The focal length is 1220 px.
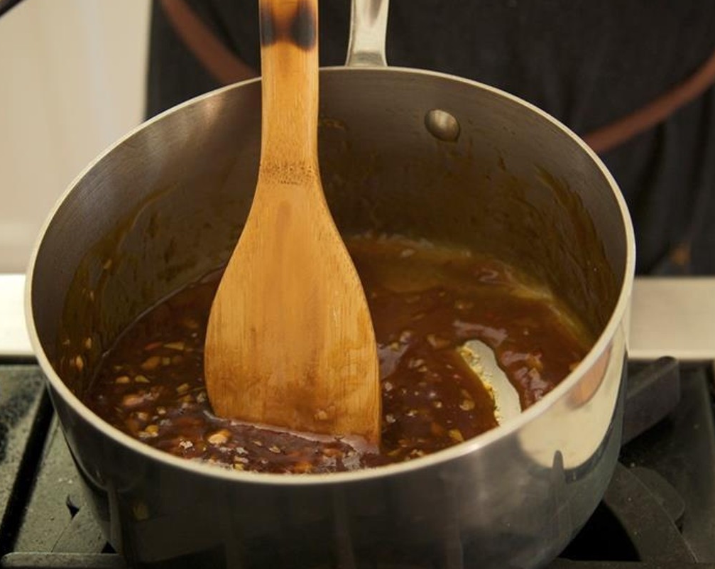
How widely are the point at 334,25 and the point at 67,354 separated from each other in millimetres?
427

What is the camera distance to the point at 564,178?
0.63m

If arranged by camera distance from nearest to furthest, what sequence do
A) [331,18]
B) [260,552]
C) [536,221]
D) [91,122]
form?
[260,552]
[536,221]
[331,18]
[91,122]

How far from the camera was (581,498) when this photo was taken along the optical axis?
0.50m

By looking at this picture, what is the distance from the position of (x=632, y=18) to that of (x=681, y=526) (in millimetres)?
507

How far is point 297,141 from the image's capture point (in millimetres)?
599

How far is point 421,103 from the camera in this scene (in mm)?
672

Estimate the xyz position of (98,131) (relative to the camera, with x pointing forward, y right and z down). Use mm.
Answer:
(1787, -379, -223)

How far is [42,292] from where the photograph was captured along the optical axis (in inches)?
22.3

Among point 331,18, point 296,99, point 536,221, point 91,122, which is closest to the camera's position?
point 296,99

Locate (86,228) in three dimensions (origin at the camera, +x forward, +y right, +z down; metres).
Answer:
(0.61, -0.14, -0.03)

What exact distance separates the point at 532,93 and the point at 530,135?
40 cm

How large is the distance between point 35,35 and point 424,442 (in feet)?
4.09

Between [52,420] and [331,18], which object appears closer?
[52,420]

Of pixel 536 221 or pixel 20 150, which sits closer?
pixel 536 221

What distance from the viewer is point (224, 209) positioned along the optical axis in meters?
0.74

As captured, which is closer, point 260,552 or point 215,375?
point 260,552

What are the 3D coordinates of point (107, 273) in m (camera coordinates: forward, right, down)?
(0.68, -0.14, -0.01)

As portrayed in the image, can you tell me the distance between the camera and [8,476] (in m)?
0.64

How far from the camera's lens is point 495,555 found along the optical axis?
0.47m

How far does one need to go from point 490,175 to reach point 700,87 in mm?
419

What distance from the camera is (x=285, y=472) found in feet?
1.86

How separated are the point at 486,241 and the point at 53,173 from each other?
1221 mm
